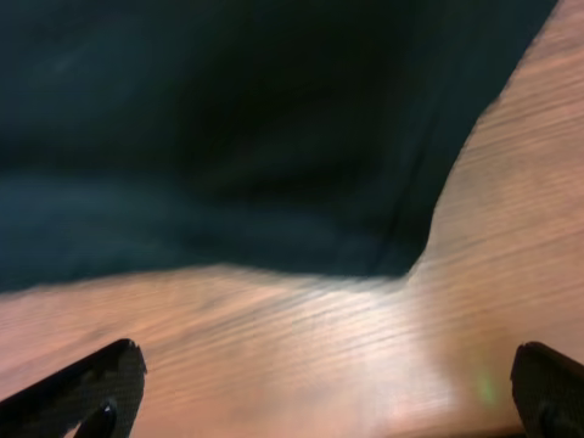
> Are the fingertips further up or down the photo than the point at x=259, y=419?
Up.
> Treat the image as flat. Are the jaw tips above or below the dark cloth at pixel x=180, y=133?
Below.
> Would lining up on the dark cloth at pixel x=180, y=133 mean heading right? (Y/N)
N.
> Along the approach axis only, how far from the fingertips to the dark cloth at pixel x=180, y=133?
10.5 centimetres.
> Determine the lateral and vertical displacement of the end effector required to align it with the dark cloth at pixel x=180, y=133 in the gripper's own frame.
6.7 centimetres left, 3.2 centimetres up.
